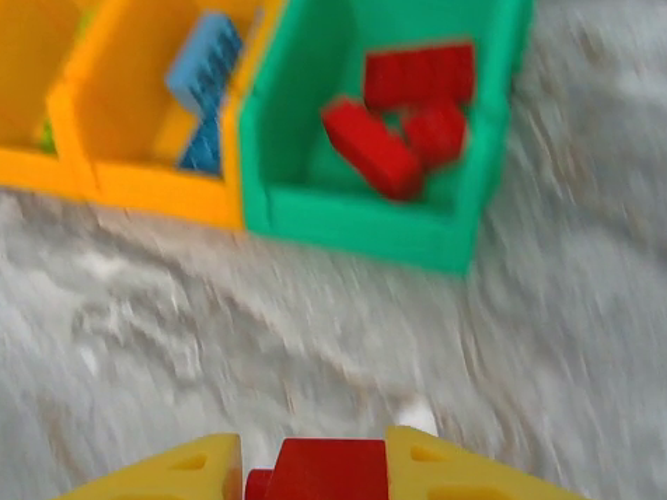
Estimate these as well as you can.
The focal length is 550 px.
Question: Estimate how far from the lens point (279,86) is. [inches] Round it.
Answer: 11 inches.

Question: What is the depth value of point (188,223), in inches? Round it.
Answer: 14 inches.

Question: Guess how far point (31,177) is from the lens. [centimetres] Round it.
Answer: 35 centimetres.

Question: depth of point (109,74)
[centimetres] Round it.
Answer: 33 centimetres.

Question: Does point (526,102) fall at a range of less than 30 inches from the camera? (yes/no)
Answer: Yes.

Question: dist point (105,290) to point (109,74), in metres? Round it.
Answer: 0.14 metres.

